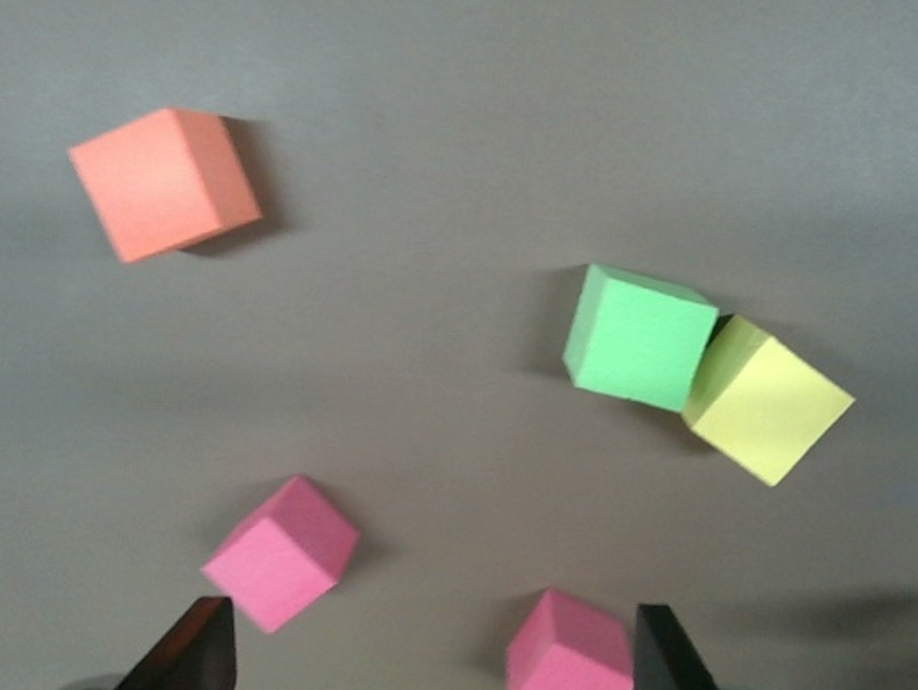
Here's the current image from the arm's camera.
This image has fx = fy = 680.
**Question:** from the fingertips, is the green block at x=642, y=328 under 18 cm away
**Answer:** No

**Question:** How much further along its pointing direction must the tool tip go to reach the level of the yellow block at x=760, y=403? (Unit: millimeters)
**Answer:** 200 mm

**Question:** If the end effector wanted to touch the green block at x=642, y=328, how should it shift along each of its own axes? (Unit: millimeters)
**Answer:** 95 mm right / 72 mm up / 197 mm forward

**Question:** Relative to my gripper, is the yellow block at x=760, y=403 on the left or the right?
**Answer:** Right

